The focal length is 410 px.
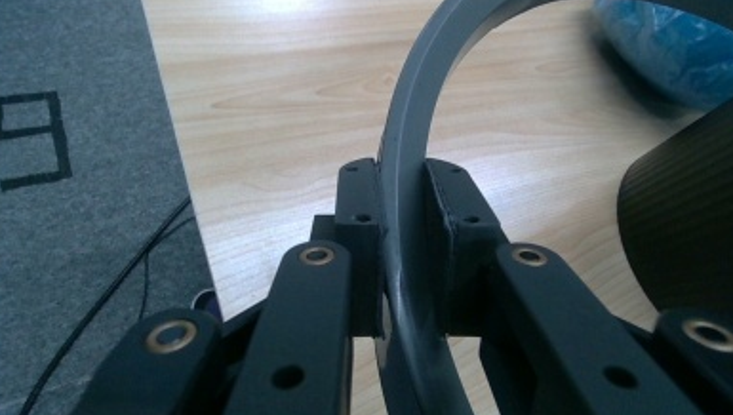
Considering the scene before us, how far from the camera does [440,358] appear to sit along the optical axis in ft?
0.279

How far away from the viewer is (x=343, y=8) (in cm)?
35.4

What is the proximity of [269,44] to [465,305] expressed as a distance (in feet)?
0.957

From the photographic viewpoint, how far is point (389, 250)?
9.3 cm

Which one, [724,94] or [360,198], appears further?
[724,94]

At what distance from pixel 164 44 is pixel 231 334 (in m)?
0.290

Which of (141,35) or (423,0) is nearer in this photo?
(423,0)

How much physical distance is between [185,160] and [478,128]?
0.736 feet

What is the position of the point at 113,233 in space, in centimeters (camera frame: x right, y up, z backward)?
(-50.2, -5.1, -82.6)

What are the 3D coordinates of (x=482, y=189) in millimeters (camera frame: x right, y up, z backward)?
(90, 14, -318)

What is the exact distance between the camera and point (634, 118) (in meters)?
0.397

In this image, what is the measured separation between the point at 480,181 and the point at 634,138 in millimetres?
186

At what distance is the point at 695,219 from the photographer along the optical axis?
0.275 m

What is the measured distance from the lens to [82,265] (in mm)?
790

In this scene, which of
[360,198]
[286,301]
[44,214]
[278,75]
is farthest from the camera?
[44,214]

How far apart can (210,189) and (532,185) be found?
0.798 feet

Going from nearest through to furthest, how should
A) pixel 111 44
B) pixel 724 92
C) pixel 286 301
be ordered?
pixel 286 301
pixel 724 92
pixel 111 44

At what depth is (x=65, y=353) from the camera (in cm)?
73.2

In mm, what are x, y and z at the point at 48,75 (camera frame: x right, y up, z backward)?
(-697, 290, -913)

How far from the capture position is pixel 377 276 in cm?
8.6

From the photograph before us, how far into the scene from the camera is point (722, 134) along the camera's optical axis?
273 millimetres

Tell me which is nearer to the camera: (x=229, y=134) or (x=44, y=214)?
(x=229, y=134)

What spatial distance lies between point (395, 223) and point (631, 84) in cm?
43.6
